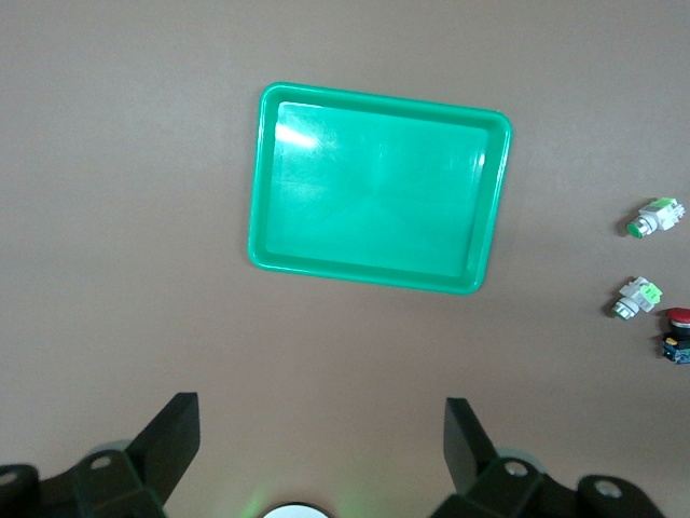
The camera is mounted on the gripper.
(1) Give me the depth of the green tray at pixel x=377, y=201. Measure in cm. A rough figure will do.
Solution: Around 60 cm.
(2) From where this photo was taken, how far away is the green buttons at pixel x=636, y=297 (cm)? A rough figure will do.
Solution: About 60 cm from the camera.
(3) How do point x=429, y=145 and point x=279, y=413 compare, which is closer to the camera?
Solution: It's point x=429, y=145.
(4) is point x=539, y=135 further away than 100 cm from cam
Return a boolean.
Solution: false
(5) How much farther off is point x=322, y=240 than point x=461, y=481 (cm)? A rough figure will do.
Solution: 48 cm, approximately.
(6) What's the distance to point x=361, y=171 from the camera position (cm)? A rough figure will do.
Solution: Around 59 cm.
